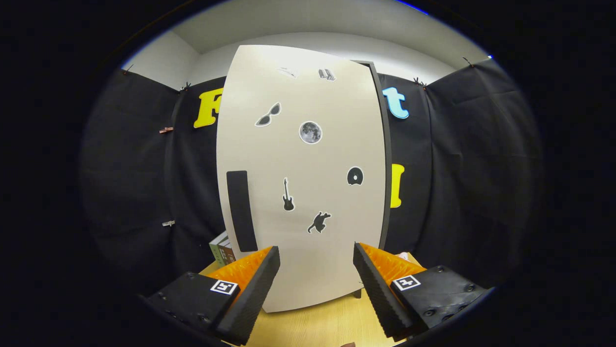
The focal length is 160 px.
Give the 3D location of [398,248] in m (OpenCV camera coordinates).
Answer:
(0.624, 0.590, 0.873)

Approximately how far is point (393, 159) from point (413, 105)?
45.6 centimetres

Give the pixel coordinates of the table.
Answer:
[320,327]

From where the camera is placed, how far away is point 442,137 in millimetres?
710

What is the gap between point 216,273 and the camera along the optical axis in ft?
0.260

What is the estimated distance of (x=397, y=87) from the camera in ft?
2.560

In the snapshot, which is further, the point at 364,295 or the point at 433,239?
the point at 433,239

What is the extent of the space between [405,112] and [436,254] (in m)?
1.084

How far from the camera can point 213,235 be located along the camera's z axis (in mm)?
756

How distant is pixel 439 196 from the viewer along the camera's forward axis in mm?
747

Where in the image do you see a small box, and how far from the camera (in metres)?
(221, 249), 0.463 metres

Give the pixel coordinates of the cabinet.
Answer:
[381,158]

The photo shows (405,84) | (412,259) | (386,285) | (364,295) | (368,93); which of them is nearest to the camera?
(386,285)

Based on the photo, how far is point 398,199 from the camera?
2.754 feet

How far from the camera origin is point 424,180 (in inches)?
32.24

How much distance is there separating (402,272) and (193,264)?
111.3cm

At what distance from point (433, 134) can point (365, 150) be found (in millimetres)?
853

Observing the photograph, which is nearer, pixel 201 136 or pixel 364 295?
pixel 364 295

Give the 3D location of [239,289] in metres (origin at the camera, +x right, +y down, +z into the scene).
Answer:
(-0.043, 0.079, 0.066)

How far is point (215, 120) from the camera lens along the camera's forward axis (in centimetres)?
72.0
